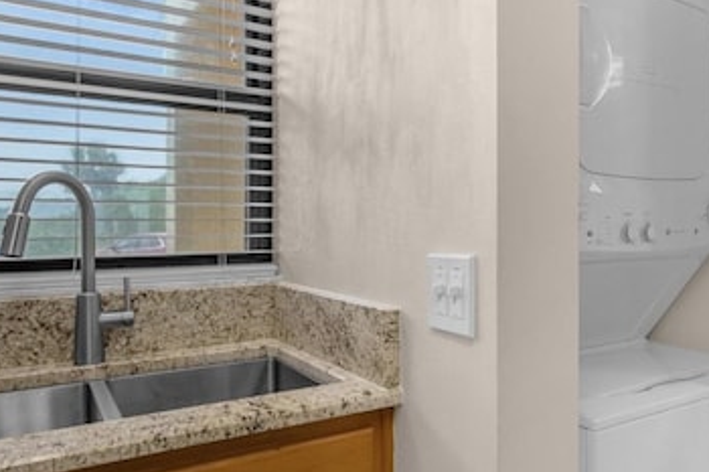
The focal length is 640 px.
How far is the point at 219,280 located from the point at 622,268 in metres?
1.12

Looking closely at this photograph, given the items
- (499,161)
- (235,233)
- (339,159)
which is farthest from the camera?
(235,233)

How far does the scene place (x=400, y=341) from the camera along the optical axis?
1.33 metres

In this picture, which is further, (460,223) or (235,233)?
(235,233)

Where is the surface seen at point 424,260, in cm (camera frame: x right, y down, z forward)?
(14, 5, 123)

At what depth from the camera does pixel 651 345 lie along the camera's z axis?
1908mm

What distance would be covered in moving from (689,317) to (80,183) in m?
1.72

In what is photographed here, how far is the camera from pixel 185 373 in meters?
1.71

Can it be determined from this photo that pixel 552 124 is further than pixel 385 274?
No

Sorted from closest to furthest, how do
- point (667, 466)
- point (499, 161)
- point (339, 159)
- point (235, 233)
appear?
point (499, 161)
point (667, 466)
point (339, 159)
point (235, 233)

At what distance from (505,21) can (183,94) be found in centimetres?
112

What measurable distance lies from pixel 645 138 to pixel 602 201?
9.0 inches

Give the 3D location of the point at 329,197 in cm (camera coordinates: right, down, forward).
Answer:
(-6, -10, 165)

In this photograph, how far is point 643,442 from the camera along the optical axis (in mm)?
1303

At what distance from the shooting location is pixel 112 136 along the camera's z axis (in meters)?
1.80

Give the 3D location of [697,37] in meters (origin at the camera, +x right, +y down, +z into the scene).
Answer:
(0.94, -0.55, 1.63)

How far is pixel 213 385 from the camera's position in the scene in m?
1.74

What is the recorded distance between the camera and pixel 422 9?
1232mm

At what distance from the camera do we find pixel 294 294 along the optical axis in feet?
5.85

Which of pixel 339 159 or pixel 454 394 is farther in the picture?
pixel 339 159

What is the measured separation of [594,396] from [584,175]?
0.50 m

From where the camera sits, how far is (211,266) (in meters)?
1.90

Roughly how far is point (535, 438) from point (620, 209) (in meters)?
0.66
